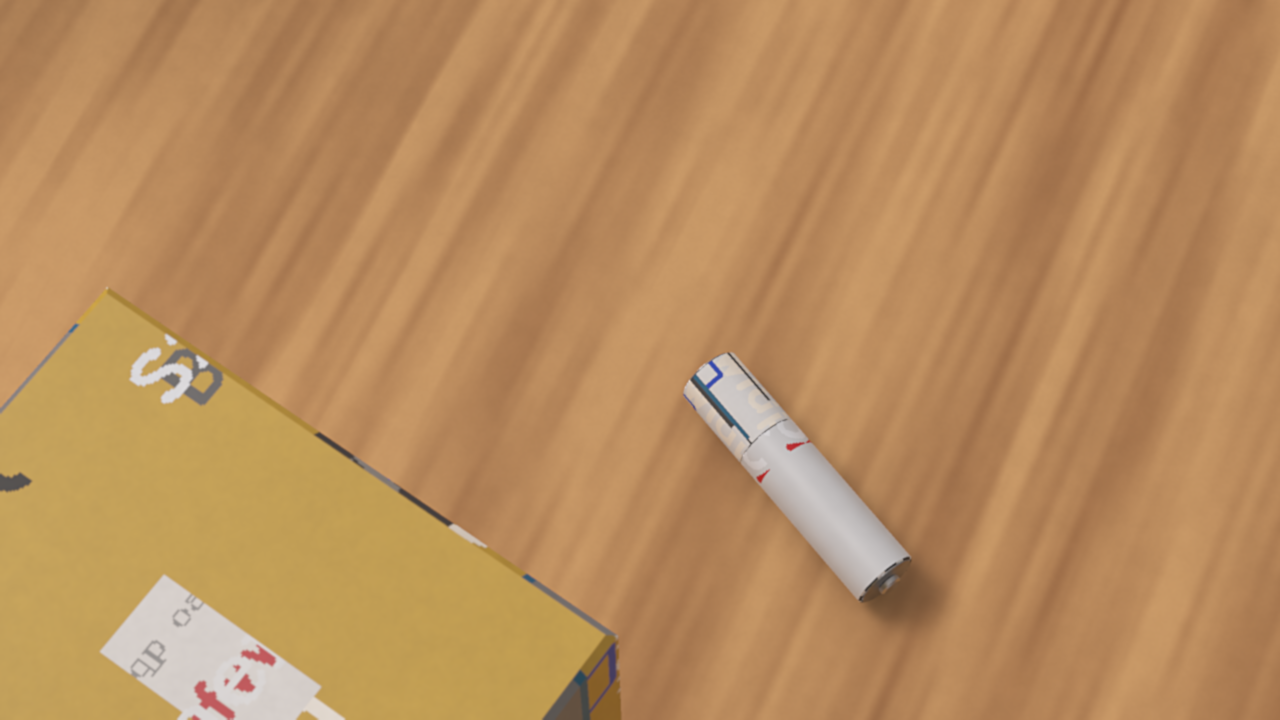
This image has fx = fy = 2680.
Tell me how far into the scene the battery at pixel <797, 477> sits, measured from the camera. Roughly 41.1 centimeters
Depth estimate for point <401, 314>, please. Roughly 43.4 centimeters
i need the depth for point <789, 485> Roughly 41.1 centimeters
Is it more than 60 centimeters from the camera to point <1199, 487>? No
